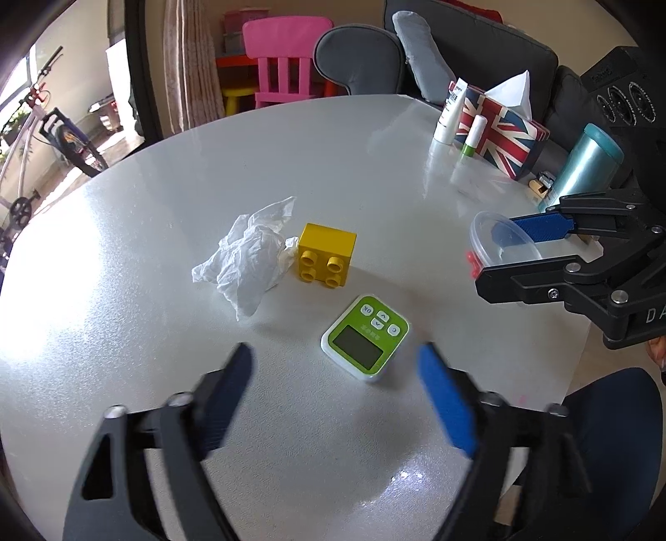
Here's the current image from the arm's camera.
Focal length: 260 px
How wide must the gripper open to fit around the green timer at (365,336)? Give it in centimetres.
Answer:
approximately 3.8 centimetres
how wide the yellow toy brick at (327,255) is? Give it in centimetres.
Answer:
approximately 3.1 centimetres
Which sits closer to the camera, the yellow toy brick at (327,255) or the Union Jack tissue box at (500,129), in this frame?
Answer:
the yellow toy brick
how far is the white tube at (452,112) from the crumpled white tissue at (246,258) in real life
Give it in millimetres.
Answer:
approximately 343 millimetres
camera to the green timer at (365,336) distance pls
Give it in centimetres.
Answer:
approximately 14.3 centimetres
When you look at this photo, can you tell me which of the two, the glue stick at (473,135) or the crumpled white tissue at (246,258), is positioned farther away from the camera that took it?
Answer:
the glue stick
